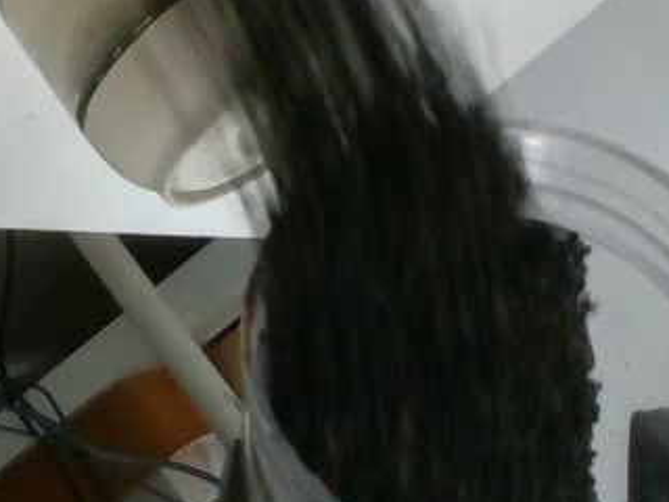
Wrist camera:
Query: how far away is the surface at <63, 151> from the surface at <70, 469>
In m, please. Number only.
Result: 0.909
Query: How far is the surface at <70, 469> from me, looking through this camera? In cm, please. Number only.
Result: 131.5
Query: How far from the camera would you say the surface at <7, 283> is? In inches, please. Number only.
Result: 55.0
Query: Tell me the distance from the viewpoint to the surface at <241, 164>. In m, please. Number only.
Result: 0.337
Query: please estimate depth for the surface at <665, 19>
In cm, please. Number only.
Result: 108.8
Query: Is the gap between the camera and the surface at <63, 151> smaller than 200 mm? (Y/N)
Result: N.
